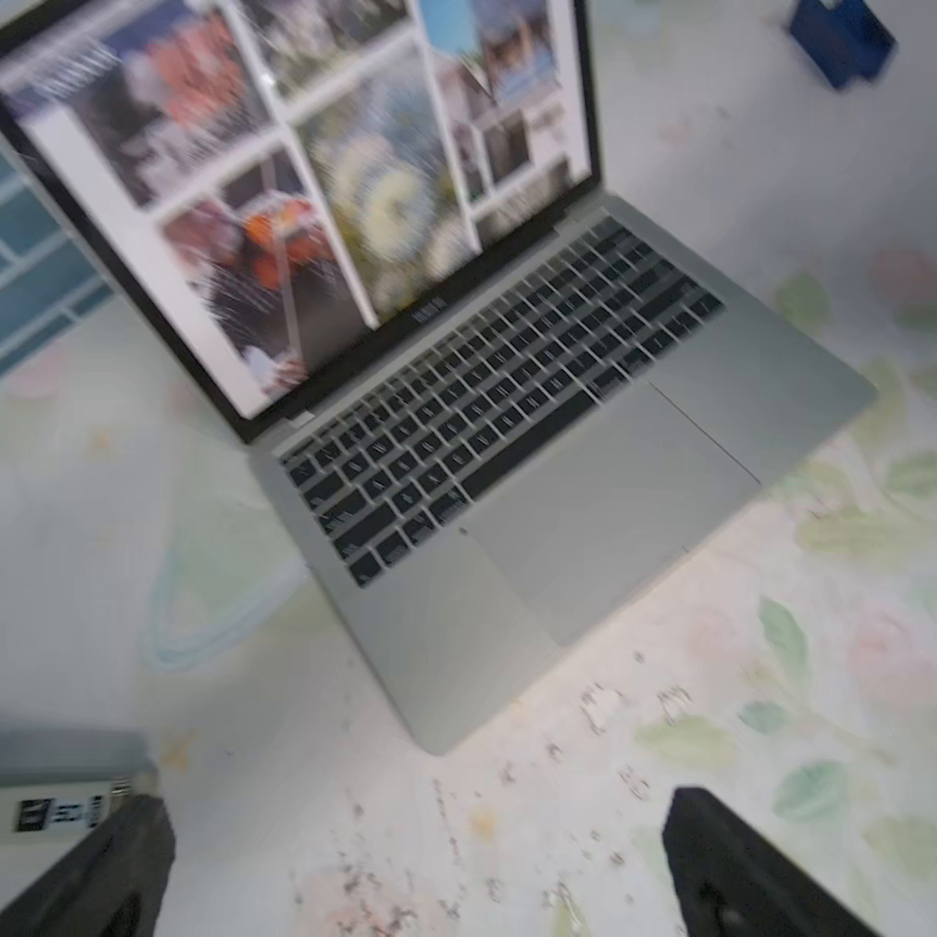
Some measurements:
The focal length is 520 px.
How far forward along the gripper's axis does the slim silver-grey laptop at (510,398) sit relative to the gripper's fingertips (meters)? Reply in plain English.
Counting only the direction the gripper points, the slim silver-grey laptop at (510,398) is ahead of the jaw tips by 0.247 meters.
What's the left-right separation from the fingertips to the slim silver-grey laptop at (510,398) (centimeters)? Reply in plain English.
In the left-right direction, the slim silver-grey laptop at (510,398) is displaced from the claw by 5.6 centimeters to the right.
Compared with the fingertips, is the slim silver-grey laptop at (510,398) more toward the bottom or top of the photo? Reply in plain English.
The slim silver-grey laptop at (510,398) is nearer the top of the photo than the fingertips.
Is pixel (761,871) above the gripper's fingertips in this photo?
No.
